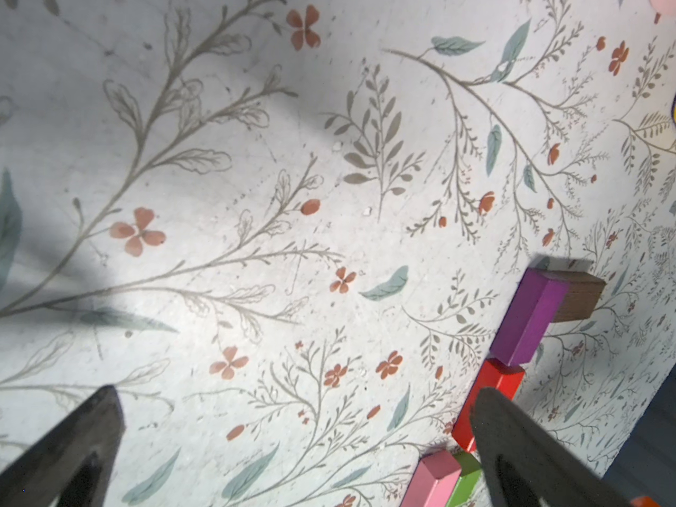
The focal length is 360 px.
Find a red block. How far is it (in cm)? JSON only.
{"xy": [496, 372], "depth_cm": 23.0}
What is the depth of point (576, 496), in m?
0.062
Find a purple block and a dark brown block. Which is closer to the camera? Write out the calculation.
Purple block: pixel (538, 298), depth ~ 21.5 cm
Dark brown block: pixel (580, 302), depth ~ 24.4 cm
Comparison: 21.5 < 24.4
Closer: purple block
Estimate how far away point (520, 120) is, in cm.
17.1
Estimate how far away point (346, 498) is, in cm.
21.2
